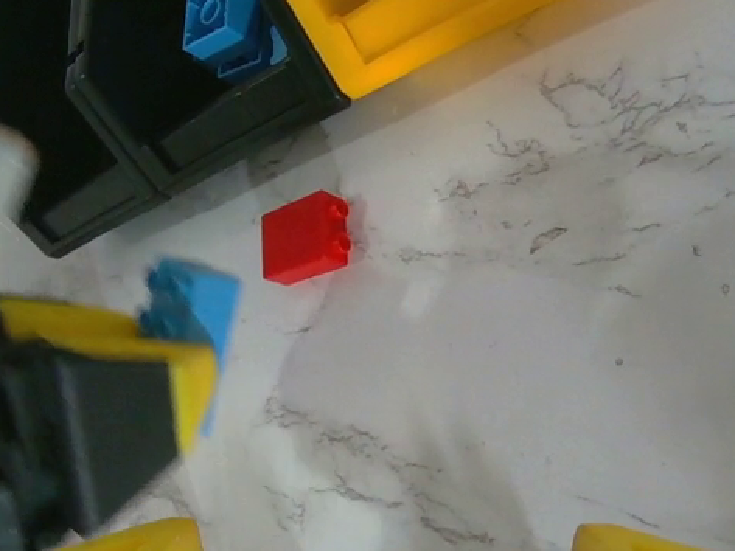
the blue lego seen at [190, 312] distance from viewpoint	8.8 in
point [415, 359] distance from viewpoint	9.3 in
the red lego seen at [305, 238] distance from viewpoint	10.5 in
